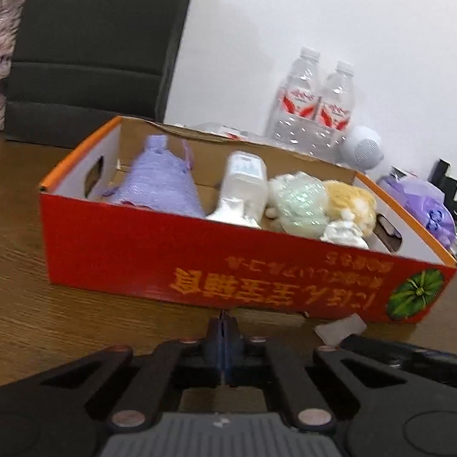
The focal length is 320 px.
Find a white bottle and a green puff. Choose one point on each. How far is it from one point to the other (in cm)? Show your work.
White bottle: pixel (243, 183), depth ≈ 27.7 cm
Green puff: pixel (299, 205), depth ≈ 29.9 cm
Difference in the image plane ≈ 5.7 cm
Depth difference = 29.9 - 27.7 = 2.2 cm
Straight-line distance = √(difference in the image plane² + depth difference²) = √(5.7² + 2.2²) = 6.1 cm
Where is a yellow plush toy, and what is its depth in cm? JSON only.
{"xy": [350, 205], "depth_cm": 30.2}
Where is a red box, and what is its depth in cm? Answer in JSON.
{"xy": [224, 268], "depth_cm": 19.3}
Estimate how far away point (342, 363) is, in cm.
8.5
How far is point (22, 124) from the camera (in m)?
0.38
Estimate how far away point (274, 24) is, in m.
0.43
